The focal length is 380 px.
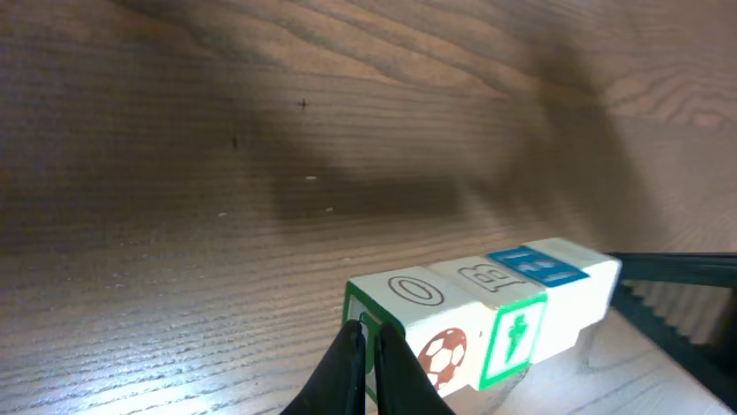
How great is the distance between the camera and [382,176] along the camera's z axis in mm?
204

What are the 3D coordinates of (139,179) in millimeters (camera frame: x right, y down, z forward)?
(-88, -11, 142)

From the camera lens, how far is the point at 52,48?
129 millimetres

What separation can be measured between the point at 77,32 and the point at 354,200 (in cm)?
12.8

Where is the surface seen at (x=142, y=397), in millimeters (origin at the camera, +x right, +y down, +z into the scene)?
(-86, 71, 139)

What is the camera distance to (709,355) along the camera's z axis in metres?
0.144

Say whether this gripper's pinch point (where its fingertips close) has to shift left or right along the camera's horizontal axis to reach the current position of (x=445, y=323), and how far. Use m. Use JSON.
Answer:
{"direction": "right", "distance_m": 0.021}

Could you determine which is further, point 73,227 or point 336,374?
point 73,227

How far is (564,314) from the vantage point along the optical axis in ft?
0.450

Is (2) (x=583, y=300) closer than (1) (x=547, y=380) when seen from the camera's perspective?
Yes

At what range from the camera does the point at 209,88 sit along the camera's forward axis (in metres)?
0.157

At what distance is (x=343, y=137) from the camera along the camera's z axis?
192 millimetres

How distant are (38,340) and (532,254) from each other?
18.3 cm

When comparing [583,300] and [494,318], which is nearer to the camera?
[494,318]

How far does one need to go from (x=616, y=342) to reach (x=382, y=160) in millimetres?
298

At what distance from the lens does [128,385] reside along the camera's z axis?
137mm

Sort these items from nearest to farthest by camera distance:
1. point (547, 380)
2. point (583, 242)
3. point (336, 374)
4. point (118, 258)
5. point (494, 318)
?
point (336, 374) → point (494, 318) → point (118, 258) → point (547, 380) → point (583, 242)

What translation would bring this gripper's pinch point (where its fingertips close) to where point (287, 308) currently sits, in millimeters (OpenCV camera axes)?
(-38, 12, 76)

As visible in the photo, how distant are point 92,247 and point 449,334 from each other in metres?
0.127

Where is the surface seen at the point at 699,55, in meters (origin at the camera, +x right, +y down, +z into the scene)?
(0.438, -0.204, 0.494)

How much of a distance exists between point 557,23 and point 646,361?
337 millimetres

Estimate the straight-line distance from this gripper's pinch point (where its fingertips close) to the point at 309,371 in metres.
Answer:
0.096

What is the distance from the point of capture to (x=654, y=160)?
401mm

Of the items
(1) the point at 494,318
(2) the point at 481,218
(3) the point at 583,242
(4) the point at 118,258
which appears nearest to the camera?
(1) the point at 494,318

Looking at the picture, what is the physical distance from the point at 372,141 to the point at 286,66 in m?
0.057

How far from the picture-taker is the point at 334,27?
19.1 cm

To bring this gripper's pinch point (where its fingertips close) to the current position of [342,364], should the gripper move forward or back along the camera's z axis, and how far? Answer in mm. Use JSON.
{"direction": "back", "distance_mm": 26}
